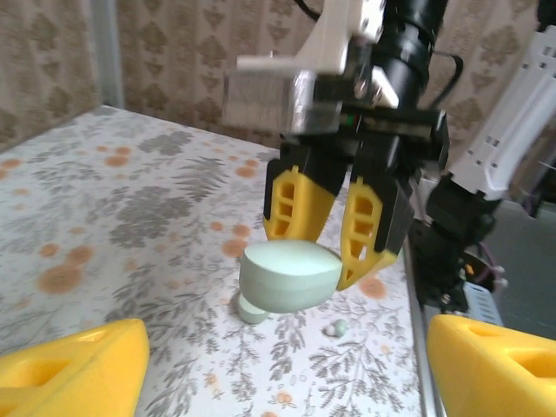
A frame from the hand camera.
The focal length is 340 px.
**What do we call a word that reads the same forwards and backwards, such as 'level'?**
A word that reads the same in both directions is called a palindrome.

**Figure out whether point (529,293) or point (103,304) is nearer the camera.**
Point (103,304).

**Need depth of the spot at pixel (289,276) from the camera. Roughly is fine.**
Approximately 6 inches.

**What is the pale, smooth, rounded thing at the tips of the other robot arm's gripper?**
It looks like a small pale green bowl or cup.

**The spot at pixel (289,276) from point (506,361), distance? Roughly is fine.**
Approximately 4 inches.

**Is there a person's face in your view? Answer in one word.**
No

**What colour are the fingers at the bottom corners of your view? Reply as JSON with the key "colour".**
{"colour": "yellow"}

